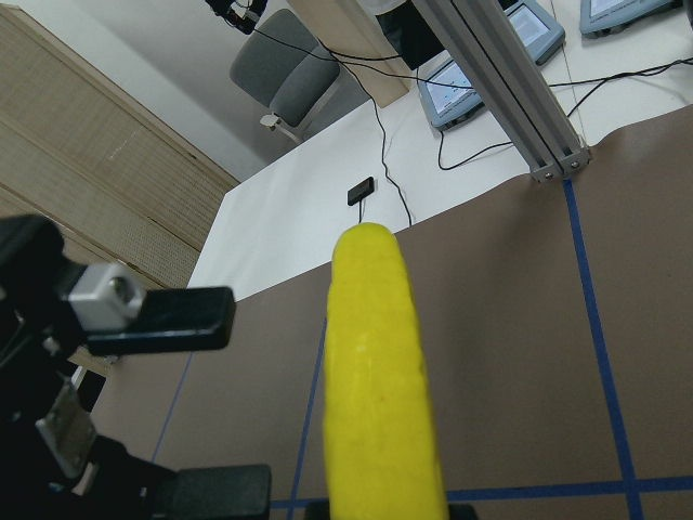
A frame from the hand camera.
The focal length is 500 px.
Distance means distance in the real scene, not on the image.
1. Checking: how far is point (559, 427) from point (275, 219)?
roughly 1.042 metres
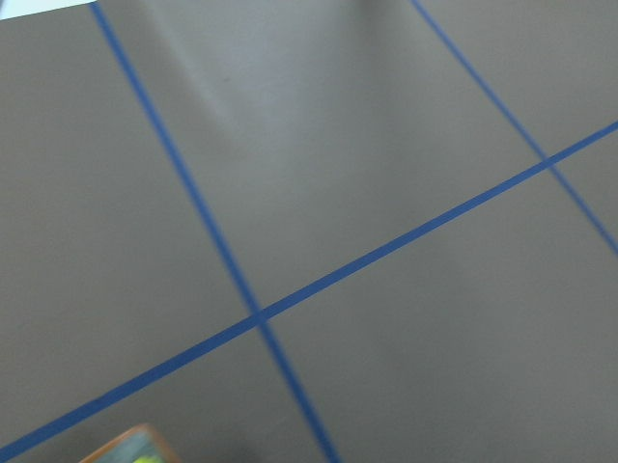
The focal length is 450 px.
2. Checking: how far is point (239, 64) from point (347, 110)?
roughly 0.145 metres
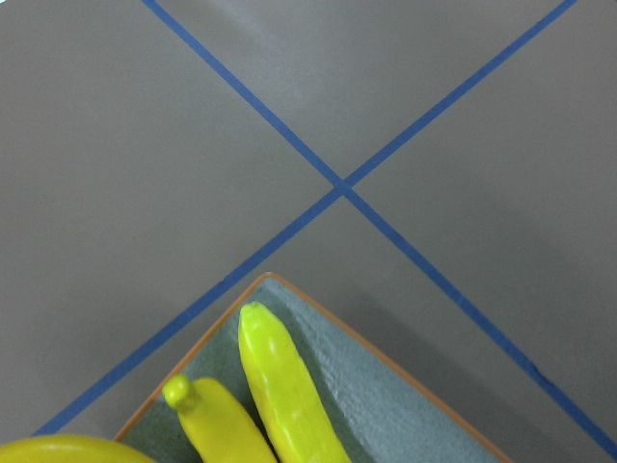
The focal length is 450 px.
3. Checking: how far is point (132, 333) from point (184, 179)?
roughly 0.138 metres
